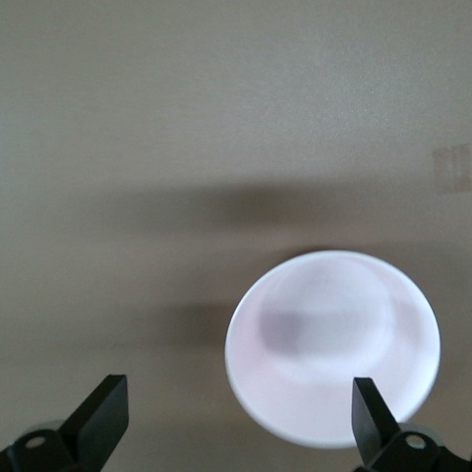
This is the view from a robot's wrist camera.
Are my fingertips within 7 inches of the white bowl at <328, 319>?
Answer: yes
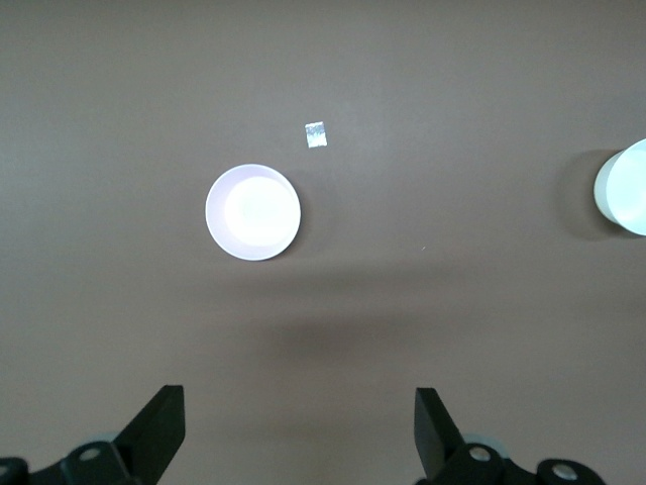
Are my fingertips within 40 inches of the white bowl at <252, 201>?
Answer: yes
